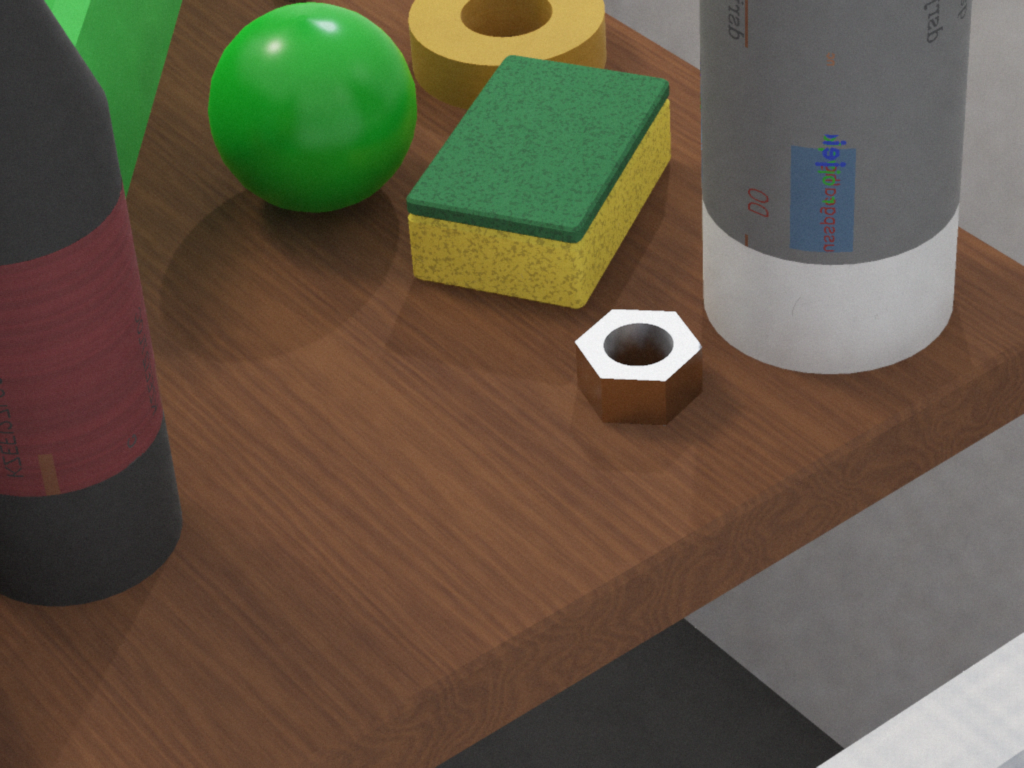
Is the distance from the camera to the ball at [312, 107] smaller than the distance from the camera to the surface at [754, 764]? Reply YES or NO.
YES
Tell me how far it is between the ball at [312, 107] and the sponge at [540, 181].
2.9 inches
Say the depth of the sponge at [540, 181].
31.8 inches
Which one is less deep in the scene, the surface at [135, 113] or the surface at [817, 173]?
the surface at [817, 173]
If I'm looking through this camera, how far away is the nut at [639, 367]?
29.8 inches
